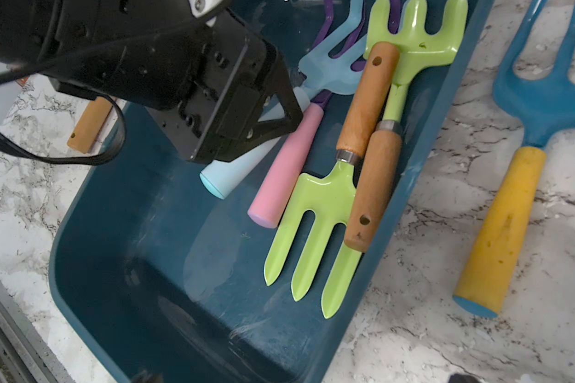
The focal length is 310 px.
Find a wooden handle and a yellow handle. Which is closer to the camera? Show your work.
Wooden handle: pixel (374, 85), depth ≈ 21.7 cm
Yellow handle: pixel (484, 282), depth ≈ 17.6 cm
Compare the depths: 17.6 < 21.7
Answer: yellow handle
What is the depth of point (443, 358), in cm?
19.4
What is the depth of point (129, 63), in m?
0.130
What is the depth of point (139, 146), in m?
0.285
